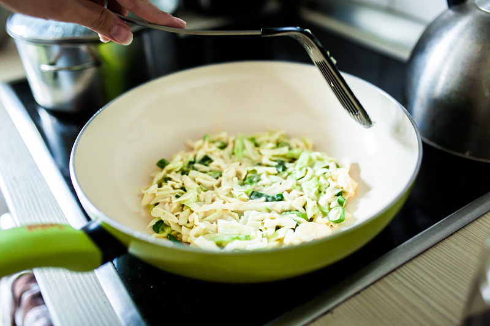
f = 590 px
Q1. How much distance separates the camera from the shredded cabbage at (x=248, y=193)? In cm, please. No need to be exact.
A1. Approx. 54 centimetres.

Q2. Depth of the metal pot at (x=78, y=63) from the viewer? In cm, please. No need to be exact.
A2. Approx. 62 centimetres.

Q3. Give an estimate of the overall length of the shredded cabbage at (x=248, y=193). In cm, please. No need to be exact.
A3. Approx. 19 centimetres.

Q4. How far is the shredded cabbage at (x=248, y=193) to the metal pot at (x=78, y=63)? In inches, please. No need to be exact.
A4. Approx. 9 inches.

